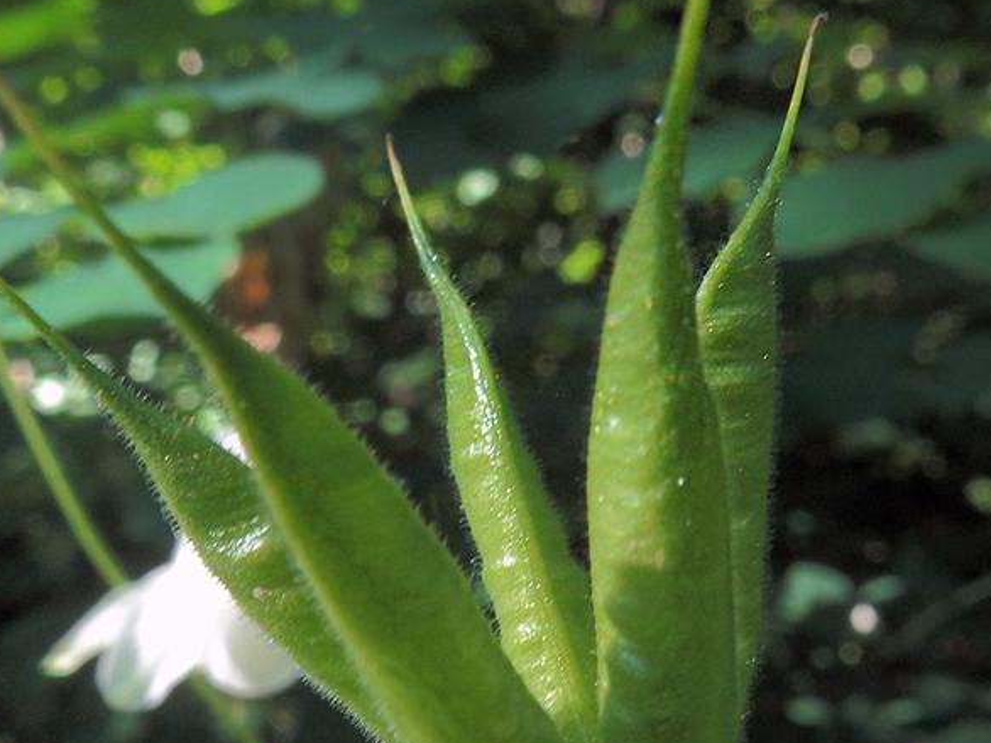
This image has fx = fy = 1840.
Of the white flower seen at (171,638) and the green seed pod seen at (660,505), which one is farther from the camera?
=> white flower
